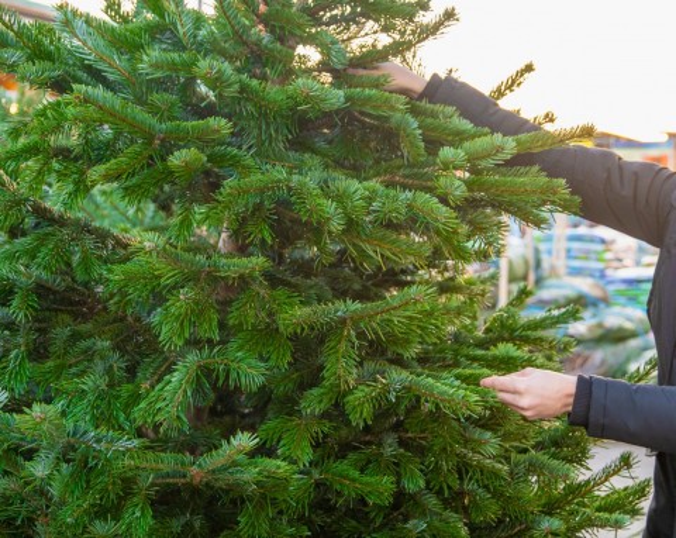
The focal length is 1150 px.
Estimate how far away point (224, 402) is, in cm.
263.4
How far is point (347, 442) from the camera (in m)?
2.225
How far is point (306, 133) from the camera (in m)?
2.322
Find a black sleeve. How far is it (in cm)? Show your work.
Position in the image: (580, 403)
Edge pixels: (578, 424), (585, 376)
Apparent span = sqrt((585 - 578)^2 + (424 - 376)^2) = 49 px
True span ≈ 9.0 cm
Depth = focal length * true span / apparent span = 1150 * 9.0 / 49 = 211.2 cm
